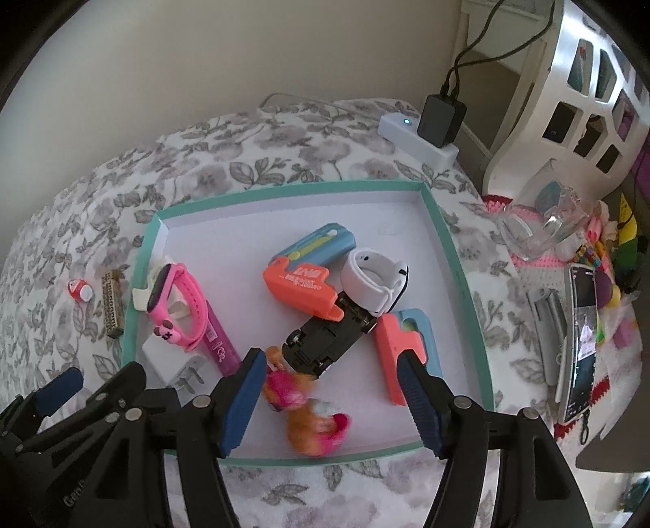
I need to know if the point at (477,397) is closer than 8 centimetres to the camera.
No
I need to know if the point at (271,332) is closer than 10 centimetres to the camera.
No
I need to know if the point at (485,127) is closer than 20 centimetres to the camera.
No
